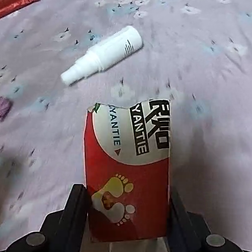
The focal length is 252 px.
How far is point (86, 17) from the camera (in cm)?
34.6
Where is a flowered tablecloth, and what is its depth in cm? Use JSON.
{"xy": [249, 48], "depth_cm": 26.2}
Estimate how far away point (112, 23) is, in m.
0.324
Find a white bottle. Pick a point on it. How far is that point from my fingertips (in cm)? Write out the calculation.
Where the fingertips would meet: at (124, 195), depth ≈ 12.9 cm
White bottle: at (104, 54), depth ≈ 26.1 cm
Forward = object depth - fingertip depth = 26.1 - 12.9 = 13.2 cm
Right of the fingertips ≈ -2.0 cm
Down from the fingertips ≈ -11.4 cm
Total distance = sqrt(forward^2 + right^2 + down^2) = sqrt(13.2^2 + (-2.0)^2 + (-11.4)^2) = 17.6 cm
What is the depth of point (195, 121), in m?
0.223
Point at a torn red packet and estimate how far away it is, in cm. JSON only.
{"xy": [129, 172], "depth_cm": 10.8}
